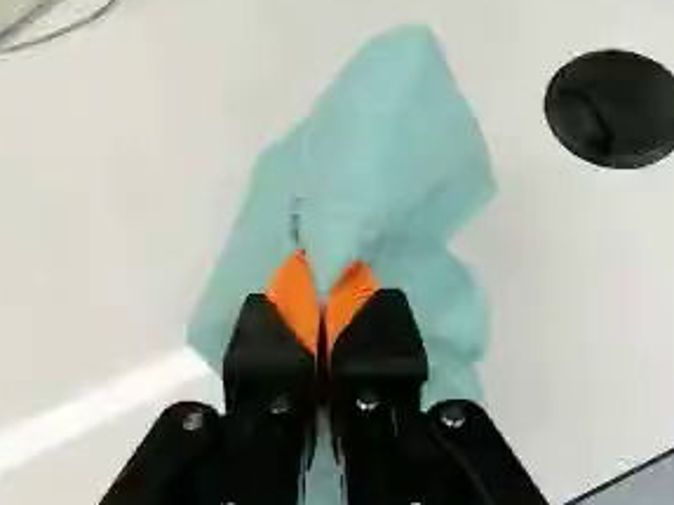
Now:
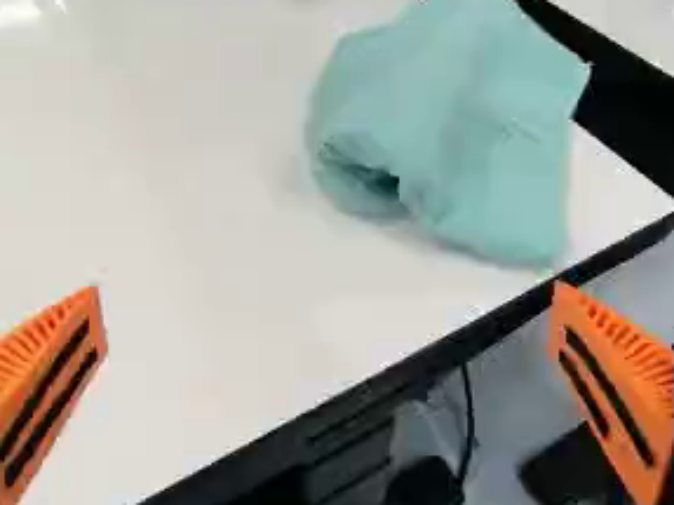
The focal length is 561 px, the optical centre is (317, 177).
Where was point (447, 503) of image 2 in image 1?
hidden
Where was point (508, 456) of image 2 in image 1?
hidden
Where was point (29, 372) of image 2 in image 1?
moved
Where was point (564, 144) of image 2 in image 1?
out of view
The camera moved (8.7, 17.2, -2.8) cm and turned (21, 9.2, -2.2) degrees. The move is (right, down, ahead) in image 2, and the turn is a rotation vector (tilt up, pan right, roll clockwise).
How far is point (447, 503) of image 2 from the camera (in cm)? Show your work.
Match in image 1: hidden, so can't triangulate
Depth: about 90.3 cm
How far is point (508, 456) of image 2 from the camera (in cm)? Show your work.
Match in image 1: hidden, so can't triangulate
Depth: about 97.0 cm
